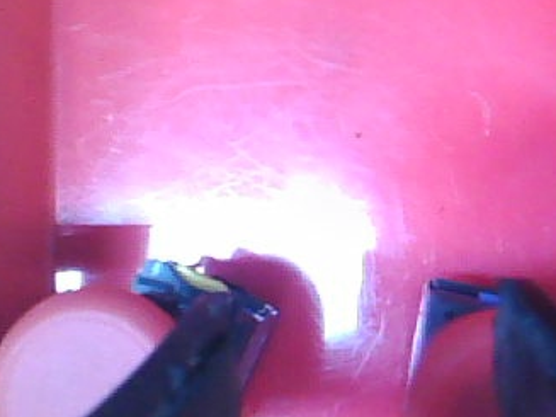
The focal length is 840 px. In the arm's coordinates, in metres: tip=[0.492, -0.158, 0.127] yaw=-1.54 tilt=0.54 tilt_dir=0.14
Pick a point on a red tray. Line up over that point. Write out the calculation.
Red tray: pixel (383, 16)
Going straight down, the gripper lands at: (404, 319)
Error right in the picture ≈ -0.003 m
Error up in the picture ≈ 0.080 m
Picture right, in the arm's axes = (cos(yaw), sin(yaw)) = (cos(-1.54), sin(-1.54)) = (0.031, -1.000)
Picture up, in the arm's axes = (-sin(yaw), cos(yaw)) = (1.000, 0.031)
Move = error right * picture right + error up * picture up = -0.003 * (0.031, -1.000) + 0.080 * (1.000, 0.031) = (0.080, 0.005) m
Goal = tip + move = (0.492, -0.158) + (0.080, 0.005) = (0.572, -0.153) m
Distance to move = sqrt(0.080^2 + 0.005^2) = 0.080 m
Lined up before moving (within 0.02 m)? 0.080 >= 0.02, so no
